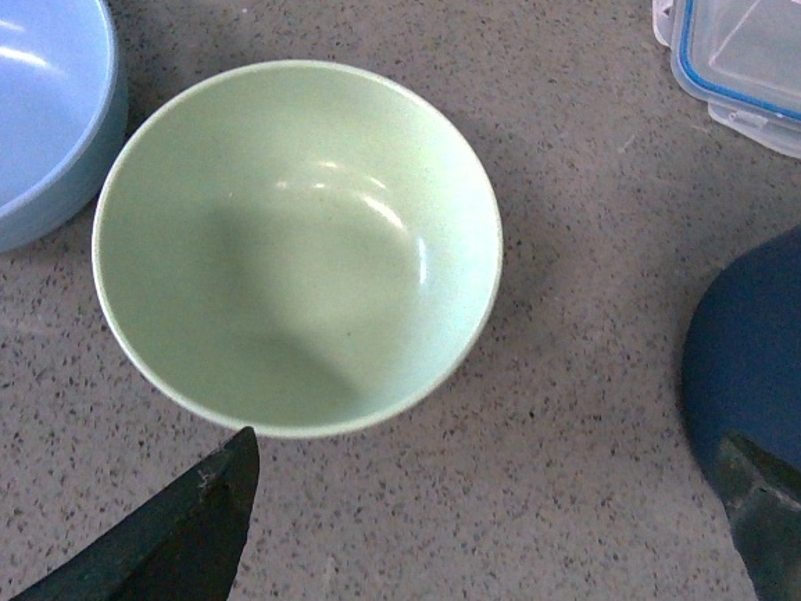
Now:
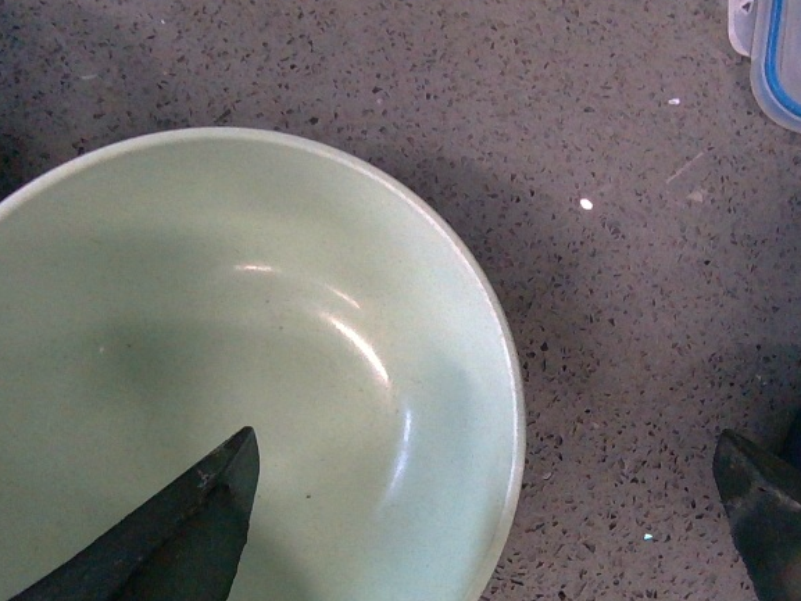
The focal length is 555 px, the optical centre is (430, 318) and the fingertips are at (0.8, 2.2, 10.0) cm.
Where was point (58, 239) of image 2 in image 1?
[197, 131]
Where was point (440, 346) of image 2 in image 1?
[449, 222]
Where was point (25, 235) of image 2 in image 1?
[174, 128]
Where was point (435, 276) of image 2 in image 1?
[450, 174]
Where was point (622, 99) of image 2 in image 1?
[577, 74]
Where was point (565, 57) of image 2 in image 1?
[535, 44]
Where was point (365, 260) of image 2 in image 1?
[400, 163]
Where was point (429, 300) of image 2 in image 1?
[445, 190]
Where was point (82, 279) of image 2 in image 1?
[203, 166]
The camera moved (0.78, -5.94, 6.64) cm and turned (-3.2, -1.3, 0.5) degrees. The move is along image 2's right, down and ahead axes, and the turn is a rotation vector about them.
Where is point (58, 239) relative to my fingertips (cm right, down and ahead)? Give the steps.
Match in image 1: (197, 131)
Lens distortion: small
With the camera's turn undone = (197, 131) rotated by (3.2, 1.3, -0.5) degrees = (205, 100)
Disparity in x = 205 − 58 = 147 px
Pixels from centre = 205 − 430 = -225 px
Depth = (focal length × move right − pixels from centre × move ahead) ÷ disparity = (555 × 0.78 − (-225) × 6.64) ÷ 147 = (432.9 − (-1494)) ÷ 147 = 1926.9 ÷ 147 = 13.1 cm
Right of the camera = (x − centre x) × depth ÷ focal length = (58 − 430) × 13.1 ÷ 555 = -8.8 cm
Down from the camera = (y − centre y) × depth ÷ focal length = (239 − 318) × 13.1 ÷ 555 = -1.9 cm
From the fingertips = (right, down, depth) − fingertips = (-8.8, -1.9, 13.1) − (0.8, 2.2, 10.0) = (-9.6, -4.1, 3.1) cm
Between the fingers? no
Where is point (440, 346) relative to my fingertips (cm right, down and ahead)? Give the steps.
Match in image 1: (449, 222)
Lens distortion: small
With the camera's turn undone = (449, 222) rotated by (3.2, 1.3, -0.5) degrees = (461, 189)
Disparity in y = 189 − 346 = -157 px
Pixels from centre = 189 − 318 = -129 px
Depth = (focal length × move down − pixels from centre × move ahead) ÷ disparity = (555 × (-5.94) − (-129) × 6.64) ÷ (-157) = (-3296.7 − (-856.56)) ÷ (-157) = -2440.14 ÷ (-157) = 15.5 cm
Right of the camera = (x − centre x) × depth ÷ focal length = (440 − 430) × 15.5 ÷ 555 = 0.3 cm
Down from the camera = (y − centre y) × depth ÷ focal length = (346 − 318) × 15.5 ÷ 555 = 0.8 cm
From the fingertips = (right, down, depth) − fingertips = (0.3, 0.8, 15.5) − (0.8, 2.2, 10.0) = (-0.5, -1.4, 5.5) cm
Between the fingers? no
